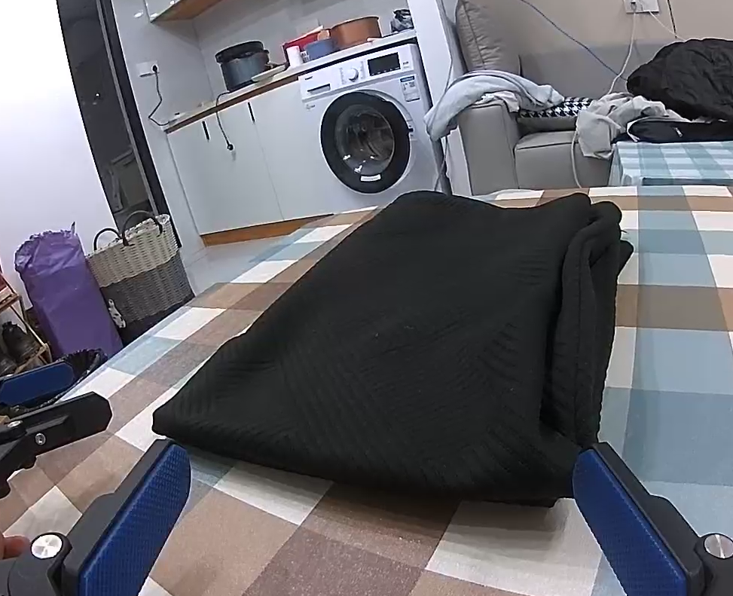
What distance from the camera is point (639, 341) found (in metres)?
0.262

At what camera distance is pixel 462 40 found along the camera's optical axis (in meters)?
1.947

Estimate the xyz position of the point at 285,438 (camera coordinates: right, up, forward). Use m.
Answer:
(-0.040, -0.069, 0.218)

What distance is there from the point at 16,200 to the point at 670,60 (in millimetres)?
2756

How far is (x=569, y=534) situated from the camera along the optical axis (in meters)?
0.160

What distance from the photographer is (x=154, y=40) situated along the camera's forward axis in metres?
2.840

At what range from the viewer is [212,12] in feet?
9.663

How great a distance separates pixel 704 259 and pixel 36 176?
7.277 ft

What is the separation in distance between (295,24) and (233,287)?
2.912 m

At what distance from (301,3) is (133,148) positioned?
61.20 inches

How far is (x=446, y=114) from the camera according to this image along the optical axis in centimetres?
178.2

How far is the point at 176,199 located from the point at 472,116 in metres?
2.189

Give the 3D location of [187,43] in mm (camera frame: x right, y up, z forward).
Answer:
(-1428, 2039, 3061)

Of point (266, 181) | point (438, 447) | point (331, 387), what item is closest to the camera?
point (438, 447)

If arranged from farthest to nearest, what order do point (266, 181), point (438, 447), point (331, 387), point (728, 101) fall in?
1. point (266, 181)
2. point (728, 101)
3. point (331, 387)
4. point (438, 447)

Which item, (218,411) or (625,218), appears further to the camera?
(625,218)

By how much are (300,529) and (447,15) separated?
2283 mm

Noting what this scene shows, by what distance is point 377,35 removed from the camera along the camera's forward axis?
2.161m

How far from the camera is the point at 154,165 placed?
291.3 centimetres

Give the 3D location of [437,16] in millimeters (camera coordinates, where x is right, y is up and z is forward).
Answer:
(318, 1306, 1828)

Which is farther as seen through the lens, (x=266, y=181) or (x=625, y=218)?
(x=266, y=181)

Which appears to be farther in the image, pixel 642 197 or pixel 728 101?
pixel 728 101

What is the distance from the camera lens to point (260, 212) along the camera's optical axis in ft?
9.145
